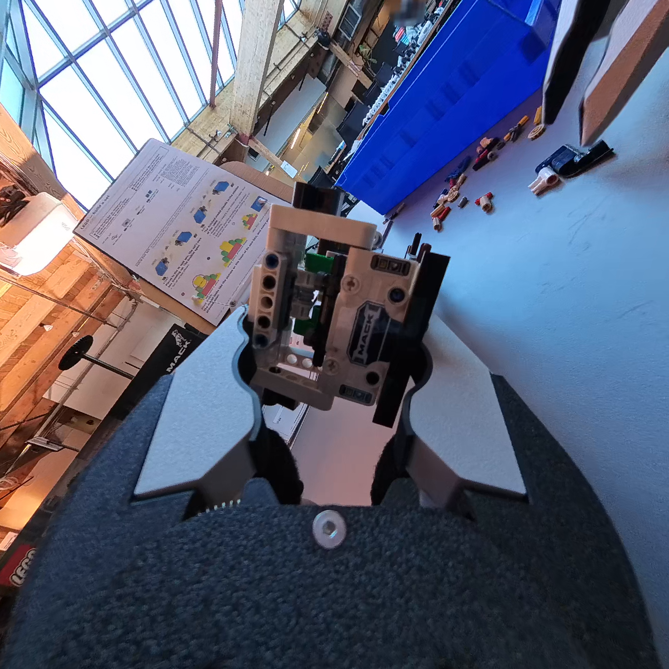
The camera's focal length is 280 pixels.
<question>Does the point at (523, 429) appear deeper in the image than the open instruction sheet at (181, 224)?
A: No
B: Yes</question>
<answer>A</answer>
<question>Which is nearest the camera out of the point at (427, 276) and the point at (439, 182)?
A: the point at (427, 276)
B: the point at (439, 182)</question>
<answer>A</answer>
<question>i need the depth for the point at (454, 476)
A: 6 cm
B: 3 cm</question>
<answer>A</answer>
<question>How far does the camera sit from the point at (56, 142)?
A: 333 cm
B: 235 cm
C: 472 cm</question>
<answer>C</answer>
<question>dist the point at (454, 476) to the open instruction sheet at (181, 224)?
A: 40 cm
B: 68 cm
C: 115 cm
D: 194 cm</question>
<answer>B</answer>
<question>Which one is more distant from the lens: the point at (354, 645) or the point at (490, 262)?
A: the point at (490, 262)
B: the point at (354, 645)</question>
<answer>A</answer>
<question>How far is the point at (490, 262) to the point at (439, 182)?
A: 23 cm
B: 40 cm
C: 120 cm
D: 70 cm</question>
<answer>A</answer>
